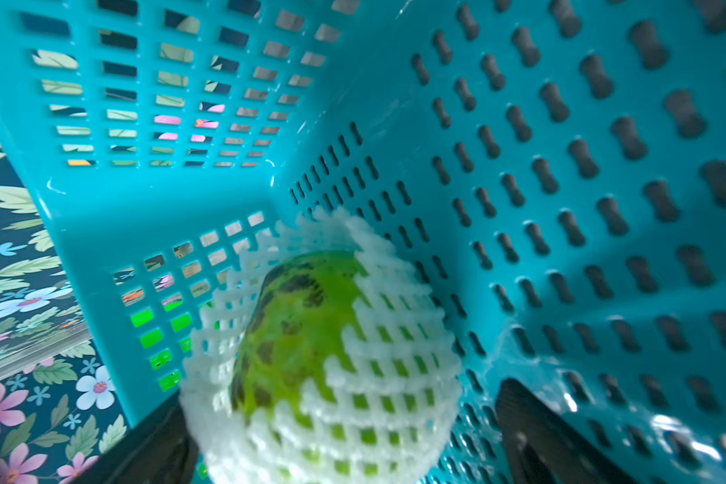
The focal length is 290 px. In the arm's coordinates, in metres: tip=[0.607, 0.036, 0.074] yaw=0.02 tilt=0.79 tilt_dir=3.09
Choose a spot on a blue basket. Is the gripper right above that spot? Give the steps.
Blue basket: at (521, 114)
Where the gripper would land: (345, 395)
Gap right in the image ~ 0.020 m
Gap up in the image ~ 0.079 m
Image right, in the arm's axes = (cos(yaw), sin(yaw)) = (cos(0.02), sin(0.02)) = (1.000, 0.020)
Image up, in the arm's axes = (-sin(yaw), cos(yaw)) = (-0.020, 1.000)
Move = gap right * image right + gap up * image up = 0.020 * (1.000, 0.020) + 0.079 * (-0.020, 1.000) = (0.018, 0.079) m
New position = tip + move = (0.607, 0.036) + (0.018, 0.079) = (0.625, 0.115) m
Length of the move = sqrt(0.018**2 + 0.079**2) = 0.081 m
Lined up (within 0.02 m)? 0.081 >= 0.02, so no
